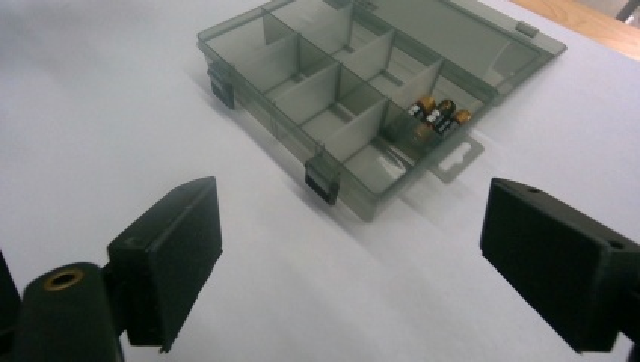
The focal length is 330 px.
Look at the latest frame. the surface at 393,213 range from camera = 22.5 cm
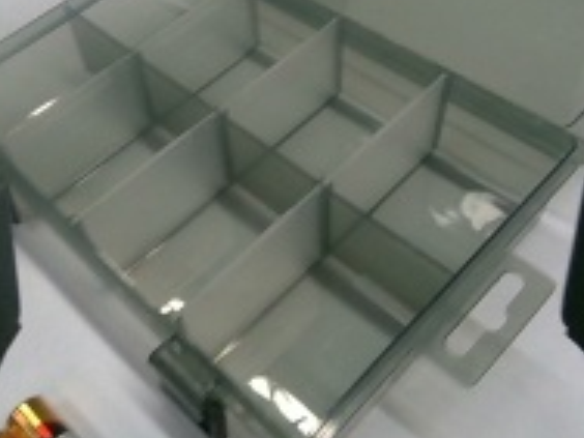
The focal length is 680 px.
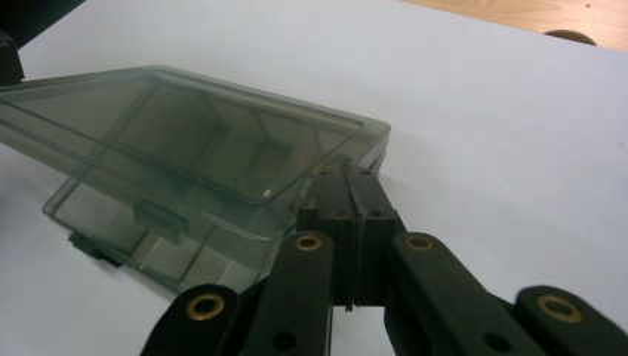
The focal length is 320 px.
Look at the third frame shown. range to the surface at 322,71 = 29.2 cm
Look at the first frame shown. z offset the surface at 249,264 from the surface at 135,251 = 14.4 cm
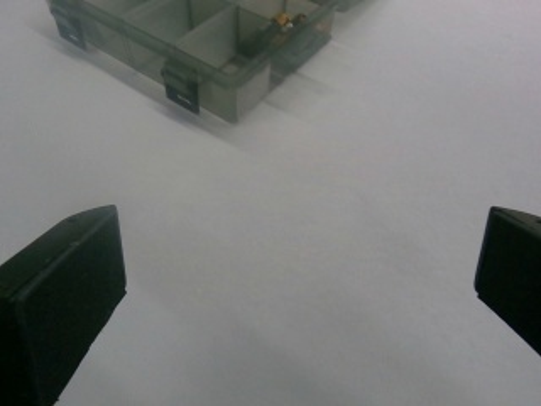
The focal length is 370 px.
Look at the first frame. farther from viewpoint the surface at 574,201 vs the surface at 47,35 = the surface at 47,35
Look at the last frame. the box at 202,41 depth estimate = 24.6 cm
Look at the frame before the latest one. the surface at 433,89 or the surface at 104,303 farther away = the surface at 433,89
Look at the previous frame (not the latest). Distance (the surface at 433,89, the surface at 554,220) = 12.8 cm
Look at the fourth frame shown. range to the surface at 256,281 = 19.0 cm
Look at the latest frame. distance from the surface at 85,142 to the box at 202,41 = 10.3 cm
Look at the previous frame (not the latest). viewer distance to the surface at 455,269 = 6.3 cm
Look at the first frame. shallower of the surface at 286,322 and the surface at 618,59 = the surface at 286,322
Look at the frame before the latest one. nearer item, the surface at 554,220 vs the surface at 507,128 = the surface at 554,220
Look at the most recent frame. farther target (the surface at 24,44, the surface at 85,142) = the surface at 24,44
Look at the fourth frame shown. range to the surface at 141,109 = 25.5 cm
